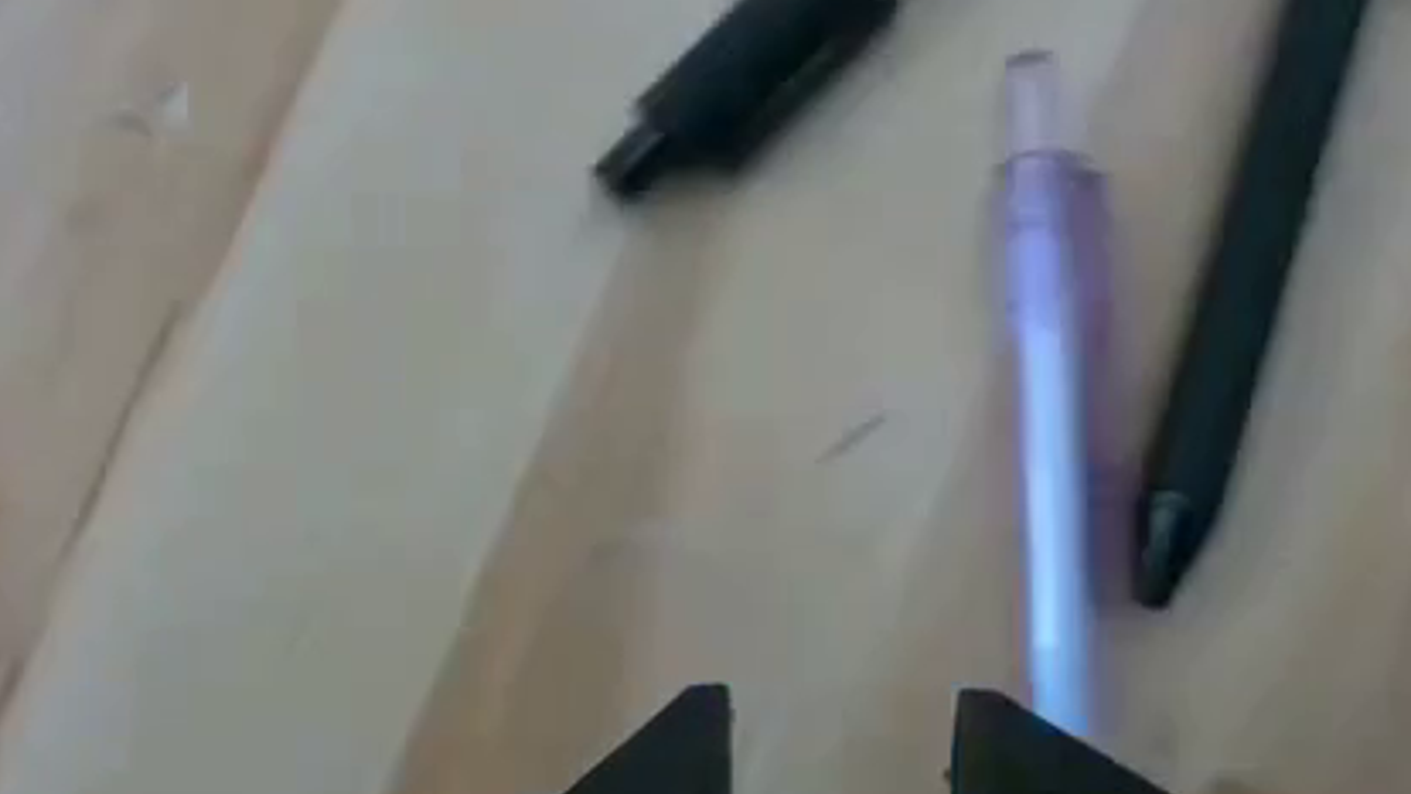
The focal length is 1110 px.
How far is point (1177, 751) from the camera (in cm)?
13.5
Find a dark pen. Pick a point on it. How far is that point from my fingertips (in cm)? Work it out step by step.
Where the fingertips would meet: at (844, 737), depth ≈ 11.0 cm
Dark pen: at (806, 22), depth ≈ 12.8 cm
Ahead = object depth - fingertip depth = 12.8 - 11.0 = 1.8 cm
Right of the fingertips ≈ -0.3 cm
Down from the fingertips ≈ -8.0 cm
Distance = √(ahead² + right² + down²) = √(1.8² + (-0.3)² + (-8.0)²) = 8.2 cm
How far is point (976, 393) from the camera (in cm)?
13.4
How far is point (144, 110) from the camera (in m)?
0.13
